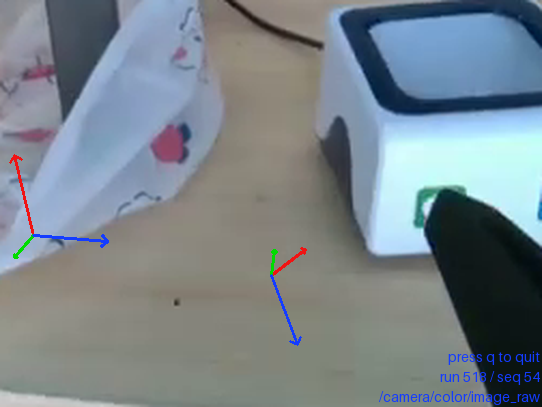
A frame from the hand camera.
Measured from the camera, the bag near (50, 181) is thirty centimetres away.
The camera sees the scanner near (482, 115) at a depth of thirty-one centimetres.
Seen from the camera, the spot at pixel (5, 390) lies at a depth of twenty-five centimetres.
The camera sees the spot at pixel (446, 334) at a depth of twenty-nine centimetres.
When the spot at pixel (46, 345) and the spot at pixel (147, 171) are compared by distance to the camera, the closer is the spot at pixel (46, 345).
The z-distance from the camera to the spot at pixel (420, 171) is thirty centimetres.
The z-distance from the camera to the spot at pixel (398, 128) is thirty centimetres.
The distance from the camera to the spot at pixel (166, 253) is thirty-two centimetres.
